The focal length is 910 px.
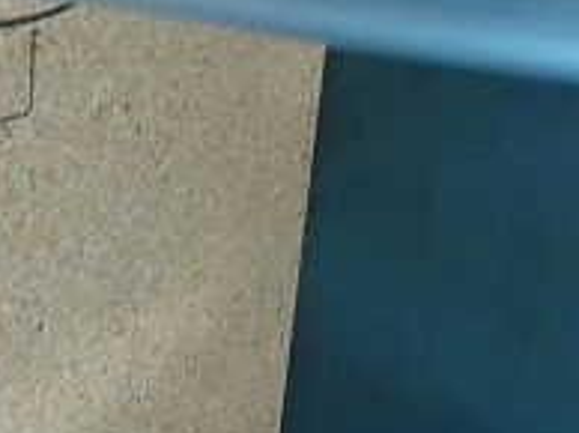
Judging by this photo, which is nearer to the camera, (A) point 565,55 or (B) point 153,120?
(A) point 565,55

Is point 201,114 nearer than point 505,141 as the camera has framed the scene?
Yes

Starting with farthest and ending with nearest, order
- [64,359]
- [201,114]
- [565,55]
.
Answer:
[201,114] > [64,359] > [565,55]

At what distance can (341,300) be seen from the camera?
1.603 feet

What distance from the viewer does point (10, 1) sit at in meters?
0.238

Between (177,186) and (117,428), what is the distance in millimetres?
91

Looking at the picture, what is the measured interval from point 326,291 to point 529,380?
0.116 m

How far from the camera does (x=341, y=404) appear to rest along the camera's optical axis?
1.653ft

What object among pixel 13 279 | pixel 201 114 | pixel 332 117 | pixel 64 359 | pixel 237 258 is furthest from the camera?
pixel 332 117

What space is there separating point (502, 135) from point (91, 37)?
22.7 cm

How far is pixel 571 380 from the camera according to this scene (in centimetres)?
44.4

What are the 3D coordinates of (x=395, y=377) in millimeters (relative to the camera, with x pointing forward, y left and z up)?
(486, -57, -87)

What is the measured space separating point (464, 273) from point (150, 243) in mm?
186

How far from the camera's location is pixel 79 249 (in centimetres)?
29.1

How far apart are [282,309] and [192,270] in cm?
11.7

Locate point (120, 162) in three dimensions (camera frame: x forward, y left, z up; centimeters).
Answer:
(30.3, 5.5, 1.7)

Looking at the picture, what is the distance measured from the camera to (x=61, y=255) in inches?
11.14

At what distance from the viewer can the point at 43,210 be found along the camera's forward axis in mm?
270

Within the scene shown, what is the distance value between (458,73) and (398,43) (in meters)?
0.366

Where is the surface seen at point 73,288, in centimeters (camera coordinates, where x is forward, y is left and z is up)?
(29.3, 6.7, -2.3)

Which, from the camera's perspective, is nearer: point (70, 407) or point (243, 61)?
point (70, 407)

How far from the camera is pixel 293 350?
508 mm

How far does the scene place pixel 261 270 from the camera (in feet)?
1.443
